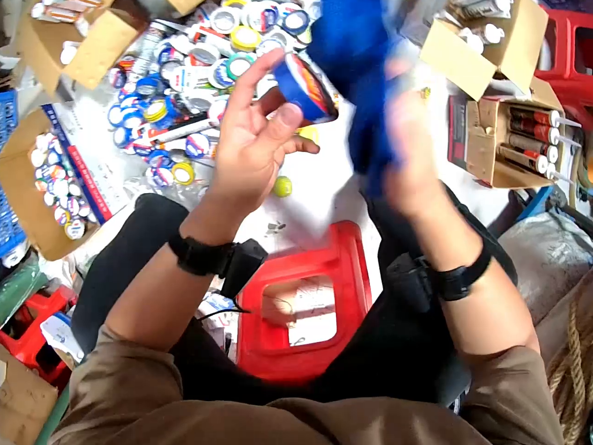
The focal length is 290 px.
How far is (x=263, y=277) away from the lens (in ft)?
2.329

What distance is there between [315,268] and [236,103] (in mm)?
551

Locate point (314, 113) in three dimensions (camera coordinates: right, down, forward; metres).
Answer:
(0.016, -0.086, 0.214)

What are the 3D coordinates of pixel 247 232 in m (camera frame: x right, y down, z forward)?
(-0.161, 0.032, 0.922)

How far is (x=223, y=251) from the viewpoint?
289 millimetres

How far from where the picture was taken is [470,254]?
0.235 meters

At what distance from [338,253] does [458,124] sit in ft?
1.716

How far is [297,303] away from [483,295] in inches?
33.85

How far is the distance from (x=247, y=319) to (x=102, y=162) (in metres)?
0.690

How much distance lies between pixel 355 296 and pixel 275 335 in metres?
0.523

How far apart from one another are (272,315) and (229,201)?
885 millimetres

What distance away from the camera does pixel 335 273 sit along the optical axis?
2.370 ft

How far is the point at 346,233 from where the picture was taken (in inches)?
34.26

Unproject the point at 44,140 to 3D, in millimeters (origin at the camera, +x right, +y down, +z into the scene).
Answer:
(-917, -300, 703)

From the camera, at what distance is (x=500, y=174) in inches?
24.25

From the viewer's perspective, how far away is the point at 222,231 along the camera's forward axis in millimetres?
276

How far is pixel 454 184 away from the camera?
83.9 centimetres

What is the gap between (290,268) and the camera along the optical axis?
725 millimetres
